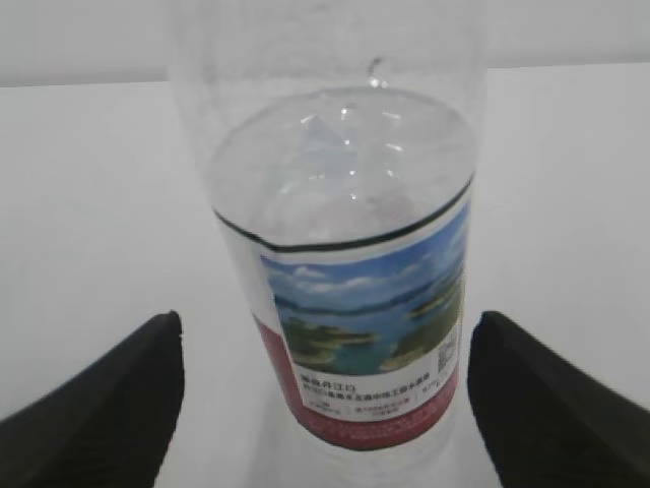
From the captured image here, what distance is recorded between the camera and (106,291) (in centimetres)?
27.1

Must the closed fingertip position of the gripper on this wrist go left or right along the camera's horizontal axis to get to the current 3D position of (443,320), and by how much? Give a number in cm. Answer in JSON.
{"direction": "right", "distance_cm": 3.1}

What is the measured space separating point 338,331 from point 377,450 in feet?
0.20

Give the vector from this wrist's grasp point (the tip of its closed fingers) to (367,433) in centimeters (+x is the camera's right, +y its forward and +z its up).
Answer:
(1.3, 2.7, -3.6)

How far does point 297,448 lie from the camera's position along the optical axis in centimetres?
19.6

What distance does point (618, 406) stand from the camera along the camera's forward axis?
0.257ft

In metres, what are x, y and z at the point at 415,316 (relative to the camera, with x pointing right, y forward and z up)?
(0.021, 0.117, -0.021)

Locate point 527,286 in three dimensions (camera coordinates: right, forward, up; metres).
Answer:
(0.096, 0.241, -0.029)

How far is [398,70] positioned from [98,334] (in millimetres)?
304

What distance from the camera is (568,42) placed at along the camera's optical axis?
0.39 meters

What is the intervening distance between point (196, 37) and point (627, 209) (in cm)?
34.8

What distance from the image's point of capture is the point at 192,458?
0.20 metres

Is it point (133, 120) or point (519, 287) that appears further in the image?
point (133, 120)

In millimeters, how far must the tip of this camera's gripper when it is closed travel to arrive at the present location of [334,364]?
11

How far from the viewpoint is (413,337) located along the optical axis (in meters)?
0.12

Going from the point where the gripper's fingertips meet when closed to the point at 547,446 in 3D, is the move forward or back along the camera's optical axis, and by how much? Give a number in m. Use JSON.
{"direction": "back", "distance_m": 0.038}

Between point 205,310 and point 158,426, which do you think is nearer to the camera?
point 158,426

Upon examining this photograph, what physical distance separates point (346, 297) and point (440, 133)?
0.26 meters

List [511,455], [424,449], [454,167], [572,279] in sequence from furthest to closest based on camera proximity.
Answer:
[454,167], [572,279], [424,449], [511,455]

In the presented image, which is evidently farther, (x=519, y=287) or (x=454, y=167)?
(x=454, y=167)

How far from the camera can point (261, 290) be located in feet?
0.38

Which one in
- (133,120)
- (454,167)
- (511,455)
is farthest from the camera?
(133,120)

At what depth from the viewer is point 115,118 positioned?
0.41 m

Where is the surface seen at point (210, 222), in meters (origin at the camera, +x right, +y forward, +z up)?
(-0.071, 0.303, 0.002)

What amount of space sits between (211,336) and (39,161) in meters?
0.23

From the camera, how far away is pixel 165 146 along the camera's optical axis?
373mm

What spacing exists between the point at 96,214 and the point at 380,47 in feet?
0.82
